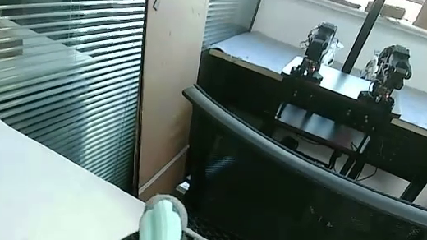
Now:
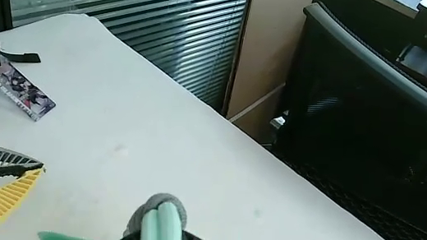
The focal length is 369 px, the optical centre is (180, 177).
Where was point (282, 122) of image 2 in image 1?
[186, 186]
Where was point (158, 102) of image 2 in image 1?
[61, 188]
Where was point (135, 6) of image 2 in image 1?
[32, 94]
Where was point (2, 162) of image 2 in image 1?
out of view
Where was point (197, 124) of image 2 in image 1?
[104, 204]
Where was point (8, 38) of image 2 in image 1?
out of view
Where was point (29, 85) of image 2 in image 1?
out of view
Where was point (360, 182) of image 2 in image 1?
[262, 234]
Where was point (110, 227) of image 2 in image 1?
out of view
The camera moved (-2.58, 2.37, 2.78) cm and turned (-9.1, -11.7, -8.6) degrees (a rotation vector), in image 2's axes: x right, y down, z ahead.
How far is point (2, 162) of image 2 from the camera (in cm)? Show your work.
Match in image 1: out of view, so can't triangulate
Estimated depth ≈ 24.8 cm
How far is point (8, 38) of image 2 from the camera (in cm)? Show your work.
Match in image 1: out of view, so can't triangulate
Estimated depth ≈ 68.1 cm
